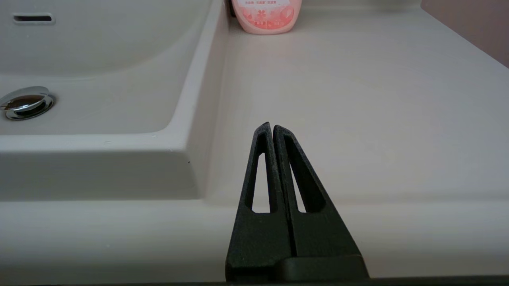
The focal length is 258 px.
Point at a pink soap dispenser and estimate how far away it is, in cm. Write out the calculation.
Pixel: (264, 16)
Opposite edges: (236, 17), (298, 17)
Apparent size = 298 - 236 = 62 px
Real size ≈ 9.3 cm
Distance = focal length · real size / apparent size = 258 · 9.3 / 62 = 38.7 cm
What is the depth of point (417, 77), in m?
0.315
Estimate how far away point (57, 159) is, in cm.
16.5
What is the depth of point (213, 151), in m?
0.238
